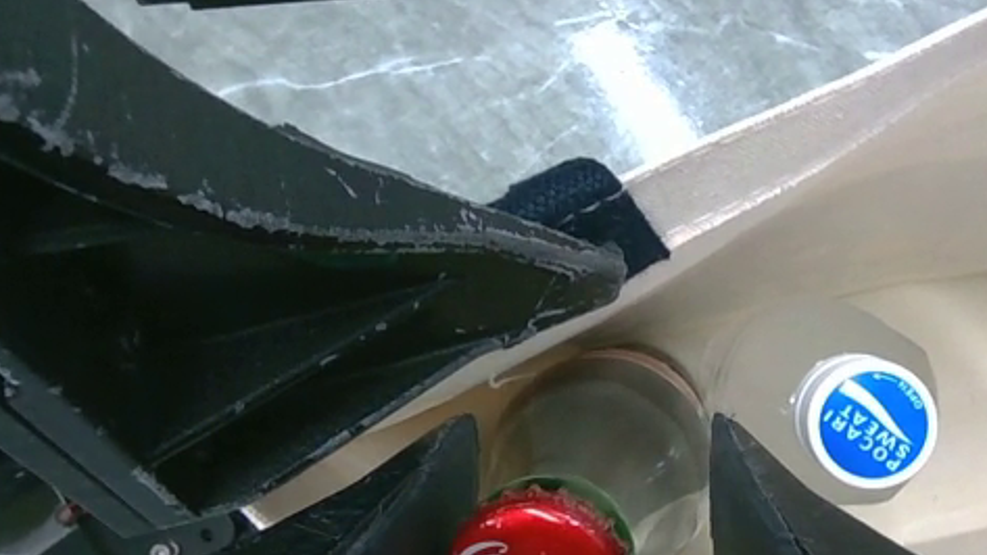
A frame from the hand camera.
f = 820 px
To line up with the blue cap at pixel 864,412, should the gripper head left or head right? Format: JSON
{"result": "right"}
If the gripper's fingertips can go 4 in, is the blue-capped bottle too far away to reach in a straight line? Format: JSON
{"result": false}
